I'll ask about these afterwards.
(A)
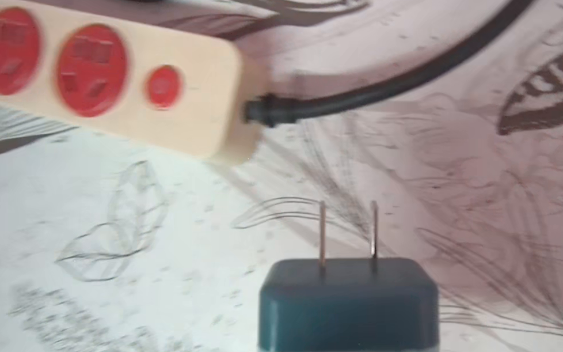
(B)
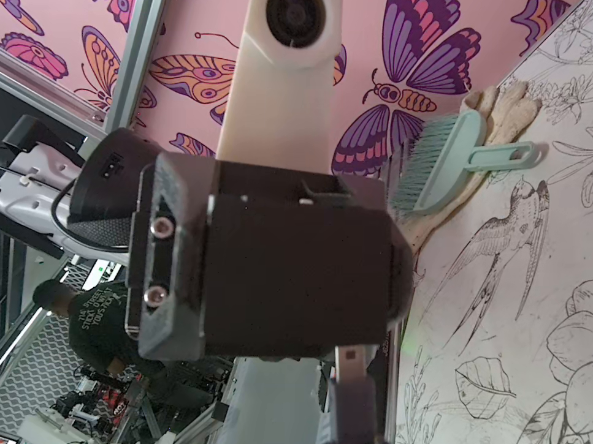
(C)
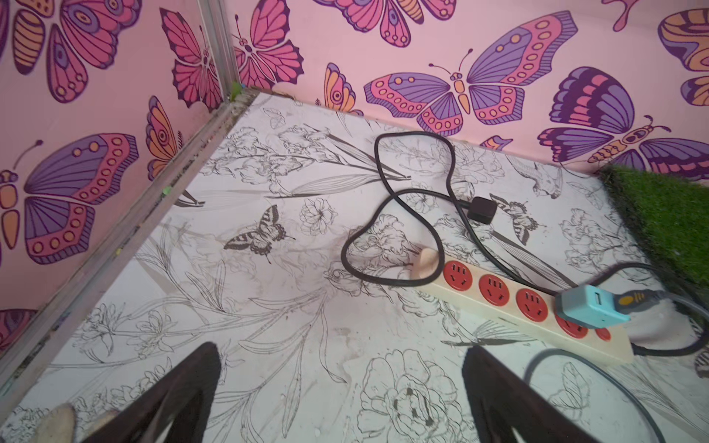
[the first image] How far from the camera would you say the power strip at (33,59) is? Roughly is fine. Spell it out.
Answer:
nineteen centimetres
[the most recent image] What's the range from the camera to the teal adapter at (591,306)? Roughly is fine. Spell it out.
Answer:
twenty-five centimetres
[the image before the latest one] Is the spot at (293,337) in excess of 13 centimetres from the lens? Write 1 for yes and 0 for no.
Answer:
0
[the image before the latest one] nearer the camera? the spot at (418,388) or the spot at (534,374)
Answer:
the spot at (534,374)
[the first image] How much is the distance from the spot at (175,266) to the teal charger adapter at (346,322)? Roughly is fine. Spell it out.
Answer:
thirteen centimetres
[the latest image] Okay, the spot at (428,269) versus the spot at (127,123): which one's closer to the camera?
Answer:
the spot at (428,269)
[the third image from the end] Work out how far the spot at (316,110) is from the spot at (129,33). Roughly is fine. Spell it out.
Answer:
nine centimetres
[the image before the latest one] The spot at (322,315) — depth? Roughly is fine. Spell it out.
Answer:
nine centimetres
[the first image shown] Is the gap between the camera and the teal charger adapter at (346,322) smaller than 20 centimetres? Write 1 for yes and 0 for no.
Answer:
1
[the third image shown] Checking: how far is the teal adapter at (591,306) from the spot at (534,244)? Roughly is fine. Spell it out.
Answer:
fifteen centimetres
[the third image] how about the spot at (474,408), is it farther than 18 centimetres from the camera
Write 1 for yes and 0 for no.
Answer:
0
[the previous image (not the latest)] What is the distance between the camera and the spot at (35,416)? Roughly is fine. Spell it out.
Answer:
eighty-eight centimetres
